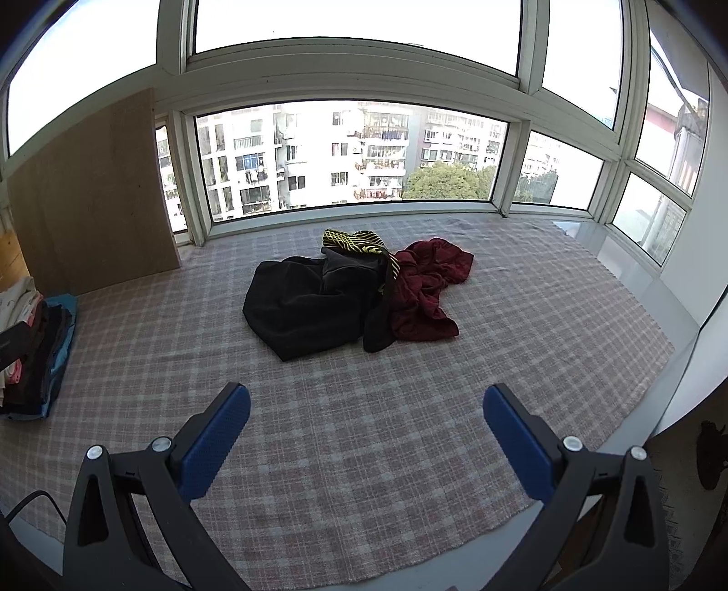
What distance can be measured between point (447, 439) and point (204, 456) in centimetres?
30.7

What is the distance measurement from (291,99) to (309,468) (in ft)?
2.182

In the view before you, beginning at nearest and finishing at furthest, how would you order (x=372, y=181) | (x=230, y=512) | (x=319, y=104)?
1. (x=230, y=512)
2. (x=319, y=104)
3. (x=372, y=181)

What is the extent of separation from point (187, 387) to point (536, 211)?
1134mm

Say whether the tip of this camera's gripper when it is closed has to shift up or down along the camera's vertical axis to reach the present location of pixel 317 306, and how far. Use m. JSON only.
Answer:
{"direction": "up", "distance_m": 0.031}

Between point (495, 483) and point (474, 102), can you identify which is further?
point (474, 102)

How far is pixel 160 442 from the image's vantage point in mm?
61

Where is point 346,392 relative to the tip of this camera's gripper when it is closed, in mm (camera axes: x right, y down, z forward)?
(-26, 80, 222)

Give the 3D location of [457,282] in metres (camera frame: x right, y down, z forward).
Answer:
(0.182, -0.040, 0.527)

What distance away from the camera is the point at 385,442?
30.3 centimetres

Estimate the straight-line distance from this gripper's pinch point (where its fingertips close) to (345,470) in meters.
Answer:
0.212

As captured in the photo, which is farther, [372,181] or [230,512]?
[372,181]

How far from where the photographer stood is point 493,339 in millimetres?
427

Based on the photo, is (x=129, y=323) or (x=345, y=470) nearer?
(x=345, y=470)

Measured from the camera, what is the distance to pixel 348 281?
43.1 centimetres

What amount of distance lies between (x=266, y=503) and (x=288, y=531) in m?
0.040

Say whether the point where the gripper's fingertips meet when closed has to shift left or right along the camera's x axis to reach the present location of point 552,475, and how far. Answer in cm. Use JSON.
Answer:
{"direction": "right", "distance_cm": 5.1}

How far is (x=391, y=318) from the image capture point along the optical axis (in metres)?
0.425

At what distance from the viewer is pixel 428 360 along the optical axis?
15.54 inches

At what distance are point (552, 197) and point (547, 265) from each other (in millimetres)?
512

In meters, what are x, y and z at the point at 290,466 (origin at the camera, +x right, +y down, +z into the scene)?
(-0.085, 0.187, 0.273)

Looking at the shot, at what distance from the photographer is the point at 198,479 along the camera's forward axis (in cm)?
6.1

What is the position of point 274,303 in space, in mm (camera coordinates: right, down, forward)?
(-146, 0, 437)

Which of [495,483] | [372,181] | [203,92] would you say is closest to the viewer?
[495,483]

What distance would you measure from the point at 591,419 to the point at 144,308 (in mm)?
826

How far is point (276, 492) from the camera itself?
247mm

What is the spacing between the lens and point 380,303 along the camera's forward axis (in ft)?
1.395
